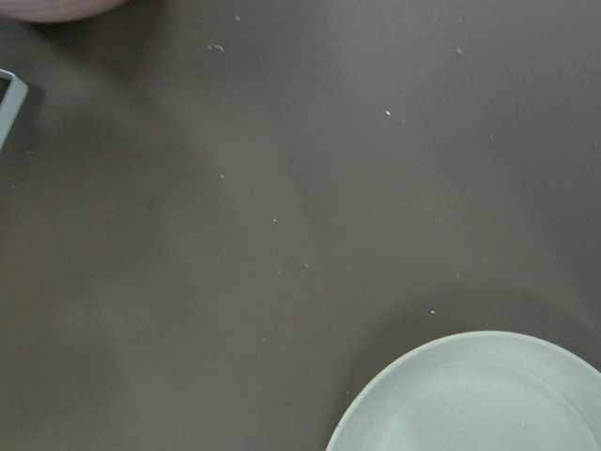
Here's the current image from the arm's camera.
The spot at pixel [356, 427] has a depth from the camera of 9.9 inches.
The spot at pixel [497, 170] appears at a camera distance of 11.6 inches.
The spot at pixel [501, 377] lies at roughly 10.5 inches from the camera.
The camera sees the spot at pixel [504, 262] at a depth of 11.2 inches.
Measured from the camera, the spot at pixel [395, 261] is 11.1 inches away.
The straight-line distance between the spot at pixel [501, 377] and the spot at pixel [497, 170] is 5.3 inches.
